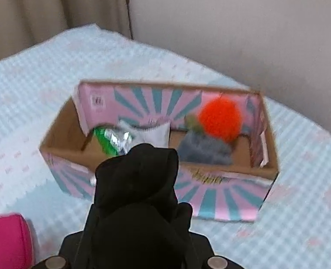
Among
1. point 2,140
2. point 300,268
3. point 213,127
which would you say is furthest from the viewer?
point 2,140

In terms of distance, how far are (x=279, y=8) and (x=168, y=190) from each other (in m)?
0.65

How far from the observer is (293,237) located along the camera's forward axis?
0.33 meters

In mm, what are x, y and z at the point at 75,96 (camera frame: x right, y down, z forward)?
(-153, -66, 430)

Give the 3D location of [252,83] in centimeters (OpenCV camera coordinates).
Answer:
(26.2, -15.3, 75.4)

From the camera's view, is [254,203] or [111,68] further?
[111,68]

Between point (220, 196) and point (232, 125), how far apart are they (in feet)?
0.37

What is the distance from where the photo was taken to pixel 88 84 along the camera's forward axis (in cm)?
45.2

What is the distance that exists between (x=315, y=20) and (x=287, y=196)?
42.0cm

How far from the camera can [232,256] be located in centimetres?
31.8

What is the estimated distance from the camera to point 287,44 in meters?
0.61

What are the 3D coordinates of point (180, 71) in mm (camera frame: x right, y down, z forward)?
(41, -161, 663)

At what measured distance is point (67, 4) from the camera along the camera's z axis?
0.90m

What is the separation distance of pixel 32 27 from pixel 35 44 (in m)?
0.07

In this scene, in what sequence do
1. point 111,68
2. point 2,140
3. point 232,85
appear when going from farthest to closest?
point 111,68, point 232,85, point 2,140

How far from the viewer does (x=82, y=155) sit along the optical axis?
0.32m

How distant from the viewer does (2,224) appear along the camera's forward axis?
1.032 feet

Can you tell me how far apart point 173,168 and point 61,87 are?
606 mm

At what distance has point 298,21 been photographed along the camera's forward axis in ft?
1.79

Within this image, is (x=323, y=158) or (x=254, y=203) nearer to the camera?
(x=254, y=203)

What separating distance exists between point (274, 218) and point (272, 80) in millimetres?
458

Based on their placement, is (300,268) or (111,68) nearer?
(300,268)

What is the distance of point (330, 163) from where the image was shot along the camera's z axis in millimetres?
427
